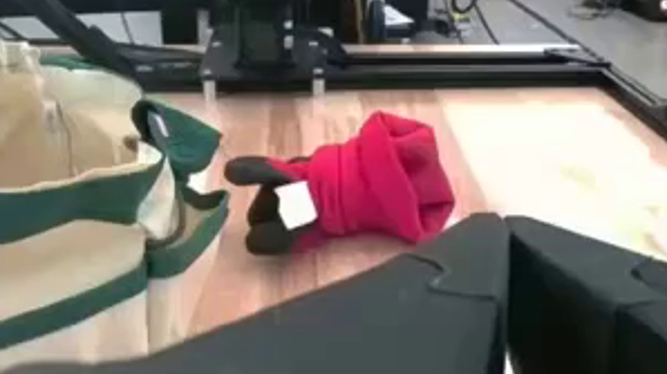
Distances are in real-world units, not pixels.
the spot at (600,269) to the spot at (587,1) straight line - 533.9cm.
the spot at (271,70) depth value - 74.6cm.
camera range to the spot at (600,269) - 7.3cm.
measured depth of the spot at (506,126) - 66.1cm.
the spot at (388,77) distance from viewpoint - 76.1cm.
